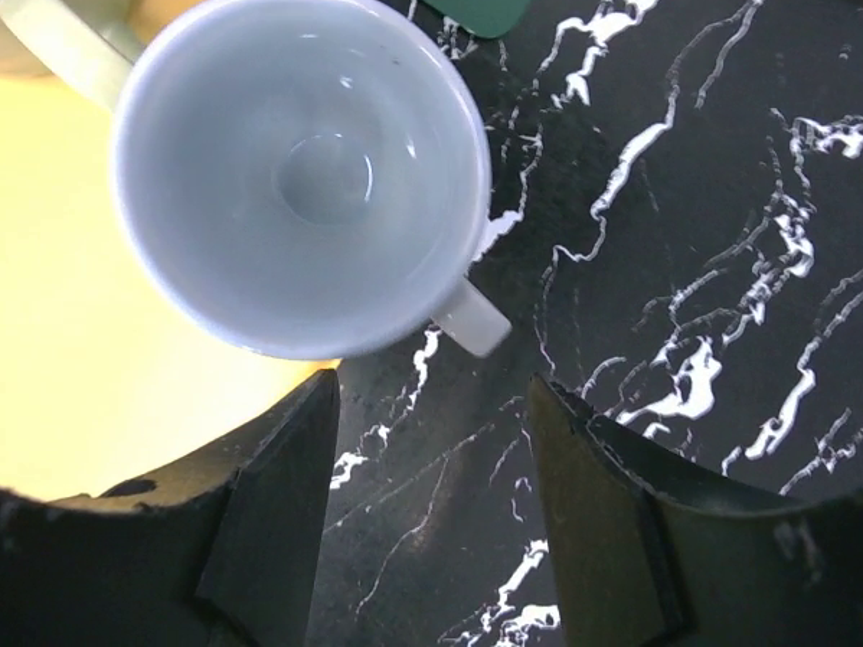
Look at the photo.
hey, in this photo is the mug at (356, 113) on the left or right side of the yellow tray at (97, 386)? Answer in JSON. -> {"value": "right"}
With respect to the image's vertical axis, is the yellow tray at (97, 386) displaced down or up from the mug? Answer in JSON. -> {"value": "down"}
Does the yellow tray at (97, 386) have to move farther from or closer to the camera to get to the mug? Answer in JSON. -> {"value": "closer"}
